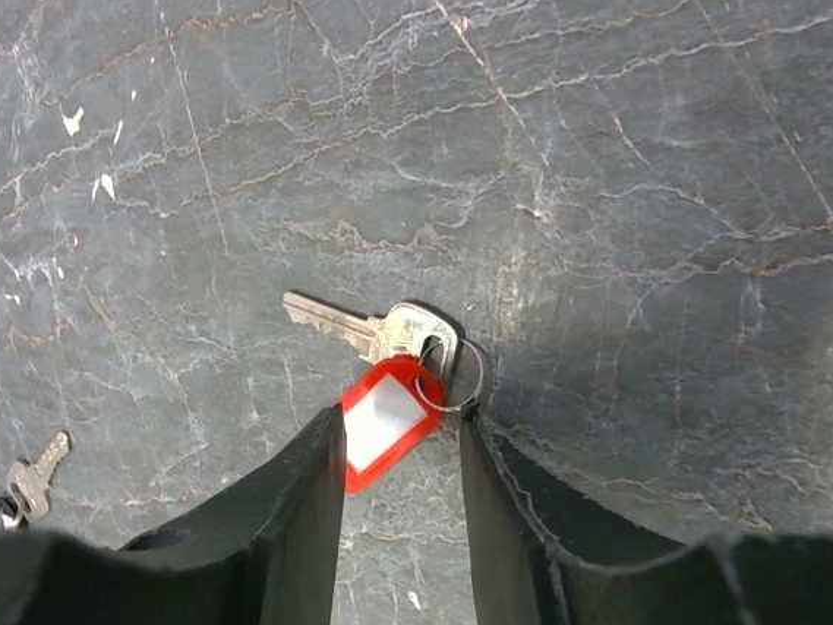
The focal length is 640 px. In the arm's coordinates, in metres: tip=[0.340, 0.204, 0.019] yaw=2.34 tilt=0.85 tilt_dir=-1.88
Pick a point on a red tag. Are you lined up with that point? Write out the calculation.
Red tag: at (385, 417)
Spot straight below the gripper: (413, 415)
Gap right in the picture ≈ -0.007 m
Gap up in the picture ≈ -0.002 m
Picture right, in the arm's axes = (cos(yaw), sin(yaw)) = (cos(2.34), sin(2.34)) = (-0.696, 0.718)
Picture up, in the arm's axes = (-sin(yaw), cos(yaw)) = (-0.718, -0.696)
Move = gap right * picture right + gap up * picture up = -0.007 * (-0.696, 0.718) + (-0.002) * (-0.718, -0.696) = (0.006, -0.004) m
New position = tip + move = (0.340, 0.204) + (0.006, -0.004) = (0.346, 0.200) m
Distance to move = sqrt(0.006^2 + (-0.004)^2) = 0.007 m
Lined up (within 0.02 m)? 0.007 < 0.02, so yes
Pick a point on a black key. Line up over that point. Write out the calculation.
Black key: at (27, 486)
Spot straight below the gripper: (413, 415)
Gap right in the picture ≈ -0.182 m
Gap up in the picture ≈ -0.055 m
Picture right, in the arm's axes = (cos(yaw), sin(yaw)) = (cos(2.34), sin(2.34)) = (-0.696, 0.718)
Picture up, in the arm's axes = (-sin(yaw), cos(yaw)) = (-0.718, -0.696)
Move = gap right * picture right + gap up * picture up = -0.182 * (-0.696, 0.718) + (-0.055) * (-0.718, -0.696) = (0.166, -0.092) m
New position = tip + move = (0.340, 0.204) + (0.166, -0.092) = (0.506, 0.112) m
Distance to move = sqrt(0.166^2 + (-0.092)^2) = 0.190 m
Lined up to begin with (within 0.02 m)? 0.190 >= 0.02, so no
